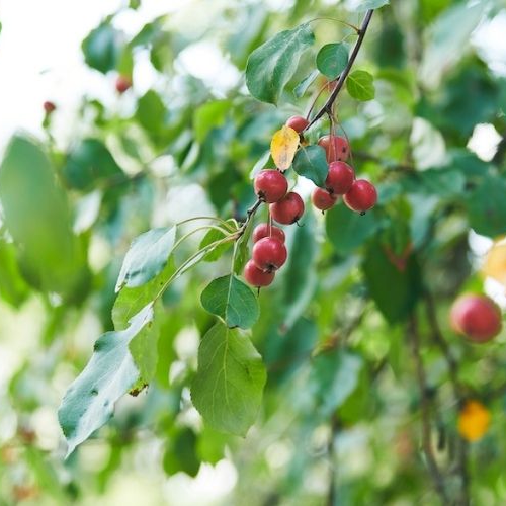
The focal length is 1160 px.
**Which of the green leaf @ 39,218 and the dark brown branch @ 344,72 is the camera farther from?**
The dark brown branch

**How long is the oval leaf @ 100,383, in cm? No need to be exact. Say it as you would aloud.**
Six centimetres

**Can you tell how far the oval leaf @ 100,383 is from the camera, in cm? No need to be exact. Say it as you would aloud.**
Forty-five centimetres

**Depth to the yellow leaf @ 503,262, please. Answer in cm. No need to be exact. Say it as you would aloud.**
Forty centimetres

